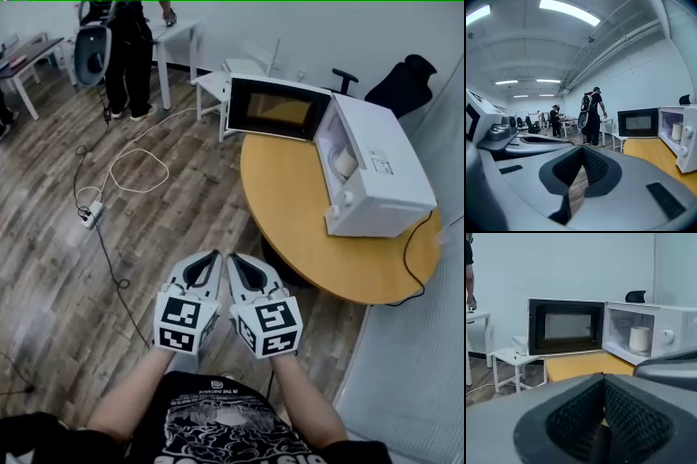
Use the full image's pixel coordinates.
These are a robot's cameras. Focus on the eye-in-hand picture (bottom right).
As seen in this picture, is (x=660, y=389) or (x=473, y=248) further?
(x=473, y=248)

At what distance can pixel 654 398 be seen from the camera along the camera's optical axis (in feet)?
0.254

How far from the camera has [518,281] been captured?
2.116 meters

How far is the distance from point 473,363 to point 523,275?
59.10 inches

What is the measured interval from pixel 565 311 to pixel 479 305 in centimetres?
220.3

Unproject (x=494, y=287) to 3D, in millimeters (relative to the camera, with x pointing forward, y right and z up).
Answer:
(2141, -1347, 833)

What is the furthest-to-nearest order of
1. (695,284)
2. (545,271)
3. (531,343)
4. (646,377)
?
1. (545,271)
2. (695,284)
3. (531,343)
4. (646,377)

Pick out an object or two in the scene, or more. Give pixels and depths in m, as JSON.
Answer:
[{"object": "cup", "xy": [640, 338], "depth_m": 0.652}]

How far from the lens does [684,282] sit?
4.048 ft

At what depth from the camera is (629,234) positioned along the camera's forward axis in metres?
1.882

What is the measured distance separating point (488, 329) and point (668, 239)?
8.589ft

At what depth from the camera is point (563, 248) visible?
6.461ft

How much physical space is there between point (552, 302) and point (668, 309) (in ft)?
1.513

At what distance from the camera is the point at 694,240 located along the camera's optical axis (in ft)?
3.129

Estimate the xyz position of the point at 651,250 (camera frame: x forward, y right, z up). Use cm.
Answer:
(182.3, 102.9, 139.3)

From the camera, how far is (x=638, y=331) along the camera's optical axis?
65.2 cm

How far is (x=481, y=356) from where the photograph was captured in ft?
7.877

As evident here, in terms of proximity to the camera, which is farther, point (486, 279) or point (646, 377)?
point (486, 279)
